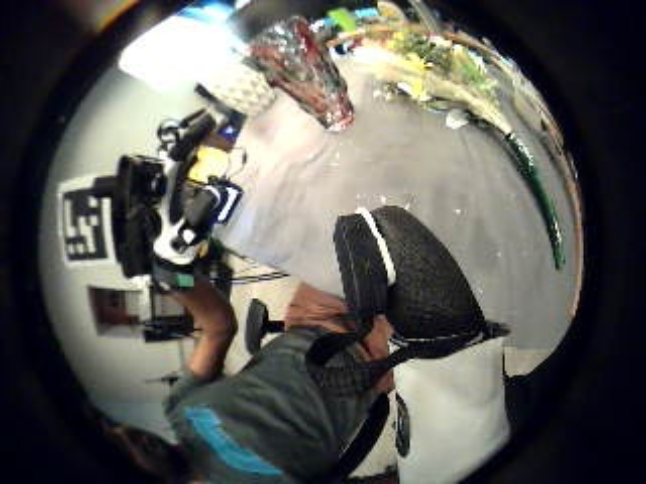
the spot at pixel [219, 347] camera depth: 0.36 m
